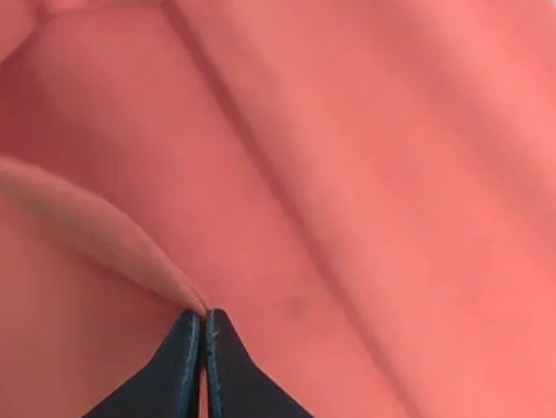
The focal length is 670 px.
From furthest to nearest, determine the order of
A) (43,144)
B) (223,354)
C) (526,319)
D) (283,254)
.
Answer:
(526,319)
(283,254)
(43,144)
(223,354)

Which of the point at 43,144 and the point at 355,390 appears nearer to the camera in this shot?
the point at 43,144

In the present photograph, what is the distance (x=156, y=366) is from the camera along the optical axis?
0.104 metres

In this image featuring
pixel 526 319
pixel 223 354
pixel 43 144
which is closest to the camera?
pixel 223 354

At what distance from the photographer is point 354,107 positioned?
0.177 metres

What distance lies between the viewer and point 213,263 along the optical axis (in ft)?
0.571

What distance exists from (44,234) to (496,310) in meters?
0.129

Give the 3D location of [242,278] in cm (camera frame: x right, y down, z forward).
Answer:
(-1.0, 1.9, 17.7)

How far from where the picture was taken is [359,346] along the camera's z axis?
0.623 feet

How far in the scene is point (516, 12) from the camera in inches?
7.36

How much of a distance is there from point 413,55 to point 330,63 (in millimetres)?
22

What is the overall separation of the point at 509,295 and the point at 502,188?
3.2 cm

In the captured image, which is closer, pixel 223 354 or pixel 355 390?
pixel 223 354

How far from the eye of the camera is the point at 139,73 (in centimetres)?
16.3

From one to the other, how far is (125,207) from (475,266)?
10.0 centimetres

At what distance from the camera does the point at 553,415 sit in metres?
0.210

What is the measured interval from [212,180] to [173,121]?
0.018m

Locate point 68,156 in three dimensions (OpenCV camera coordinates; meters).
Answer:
(-0.052, -0.013, 0.161)

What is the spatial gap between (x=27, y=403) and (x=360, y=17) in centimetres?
13.0

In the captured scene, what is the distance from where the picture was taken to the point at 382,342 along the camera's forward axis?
0.190m

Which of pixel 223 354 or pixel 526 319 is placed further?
pixel 526 319

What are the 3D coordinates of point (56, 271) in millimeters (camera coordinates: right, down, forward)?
(-55, 16, 160)

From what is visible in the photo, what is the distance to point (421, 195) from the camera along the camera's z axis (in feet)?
0.614
